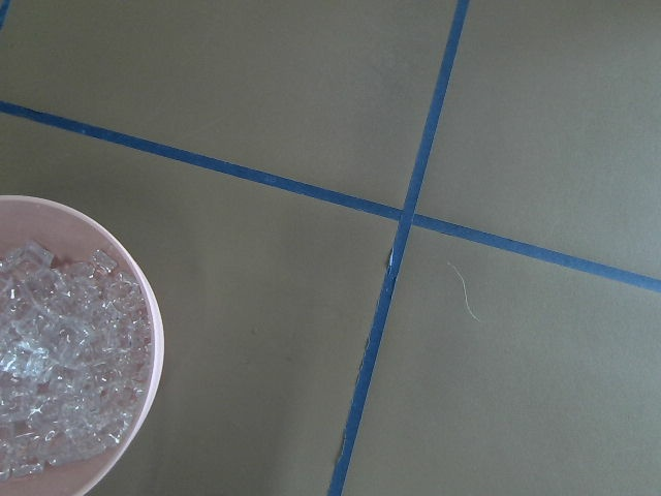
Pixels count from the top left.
Question: Find the depth of pixel (438, 295).
a: 683mm b: 392mm
Answer: b

Question: Work out how far pixel (431, 339) is from the camera's viewpoint.
a: 386mm b: 665mm
Answer: a

Question: does pixel (239, 243) sit further than 300mm away from the lens
a: No b: Yes
Answer: b

Question: Tell me the distance from the camera to pixel (265, 245).
a: 767mm b: 397mm
Answer: b

Question: I'd like the distance from the camera to pixel (228, 426).
a: 721mm b: 1397mm c: 192mm d: 372mm
Answer: d

